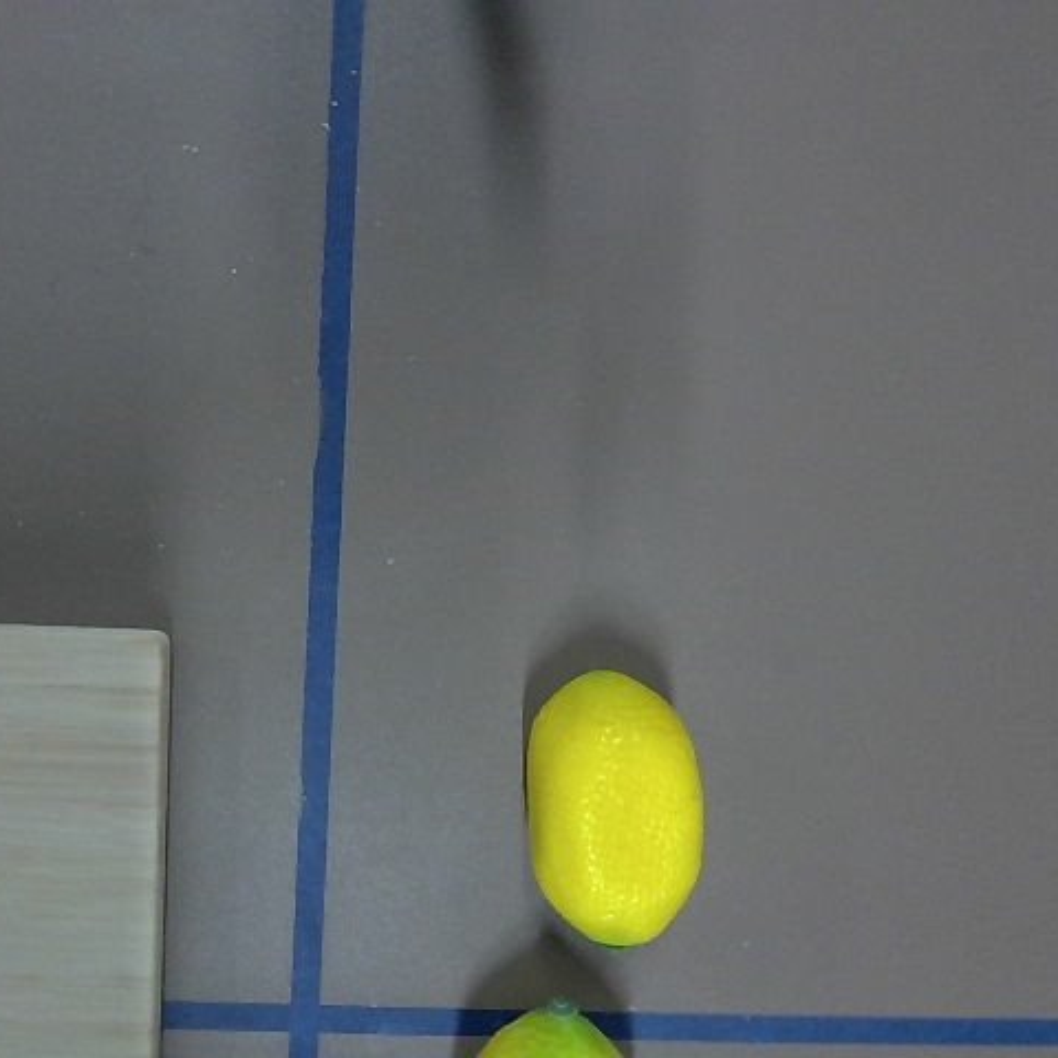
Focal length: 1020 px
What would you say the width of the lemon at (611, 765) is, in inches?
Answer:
2.1 in
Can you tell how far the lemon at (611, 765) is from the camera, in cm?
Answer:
30.9 cm
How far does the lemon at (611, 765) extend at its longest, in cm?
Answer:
8.3 cm
